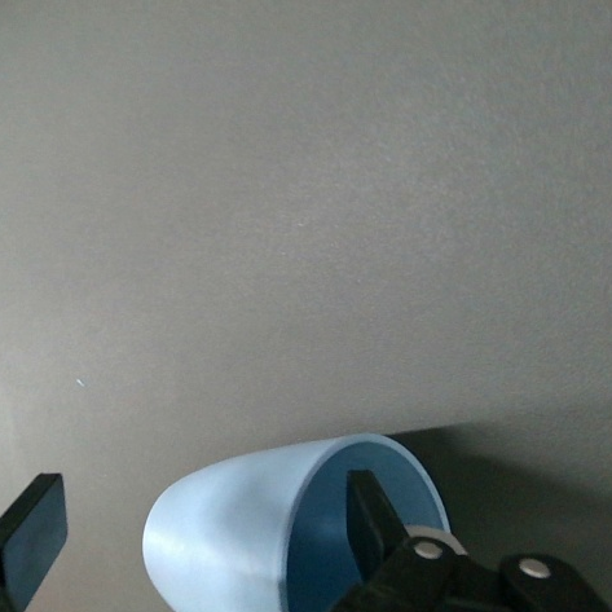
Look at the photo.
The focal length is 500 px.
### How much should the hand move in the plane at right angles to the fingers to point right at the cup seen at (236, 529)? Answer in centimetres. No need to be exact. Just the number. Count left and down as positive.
[-1, 0]

